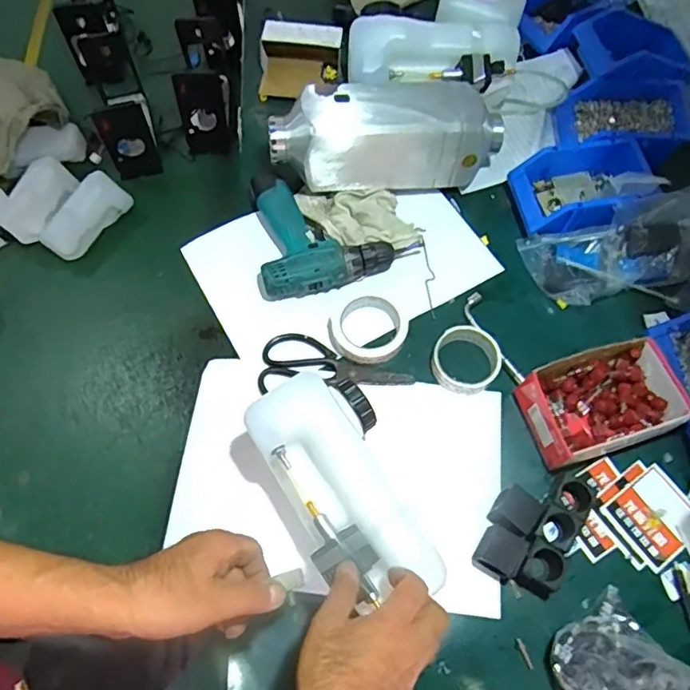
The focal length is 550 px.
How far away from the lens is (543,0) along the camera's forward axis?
38.18 inches

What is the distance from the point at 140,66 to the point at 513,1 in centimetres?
170.5

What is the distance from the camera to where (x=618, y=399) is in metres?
0.70

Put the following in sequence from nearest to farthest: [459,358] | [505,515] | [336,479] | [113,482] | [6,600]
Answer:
[6,600] < [336,479] < [505,515] < [459,358] < [113,482]

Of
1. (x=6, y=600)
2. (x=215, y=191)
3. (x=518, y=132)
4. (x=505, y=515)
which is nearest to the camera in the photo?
(x=6, y=600)

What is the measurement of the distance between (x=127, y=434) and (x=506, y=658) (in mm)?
1123

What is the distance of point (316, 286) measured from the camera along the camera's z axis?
2.504 ft

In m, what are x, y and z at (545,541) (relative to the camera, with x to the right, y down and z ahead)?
(0.222, 0.219, 0.617)

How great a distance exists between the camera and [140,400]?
57.80 inches

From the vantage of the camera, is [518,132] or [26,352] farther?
[26,352]

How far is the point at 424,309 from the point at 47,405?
3.723ft

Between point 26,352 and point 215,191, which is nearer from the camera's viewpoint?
point 26,352

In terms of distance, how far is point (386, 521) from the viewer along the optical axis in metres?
0.56

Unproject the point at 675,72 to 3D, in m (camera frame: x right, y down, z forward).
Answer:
(0.500, -0.413, 0.840)

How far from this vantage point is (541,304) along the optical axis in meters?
0.80

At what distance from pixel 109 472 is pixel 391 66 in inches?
45.19

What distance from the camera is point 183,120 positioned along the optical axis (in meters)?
1.85

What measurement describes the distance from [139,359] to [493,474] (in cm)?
110.9

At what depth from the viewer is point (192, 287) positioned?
159.3 centimetres

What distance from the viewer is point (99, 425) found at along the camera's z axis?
4.744 ft

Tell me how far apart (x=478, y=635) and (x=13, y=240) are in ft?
5.25

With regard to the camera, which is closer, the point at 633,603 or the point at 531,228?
the point at 633,603

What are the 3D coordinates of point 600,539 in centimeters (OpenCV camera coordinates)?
(30.2, 23.0, 65.5)
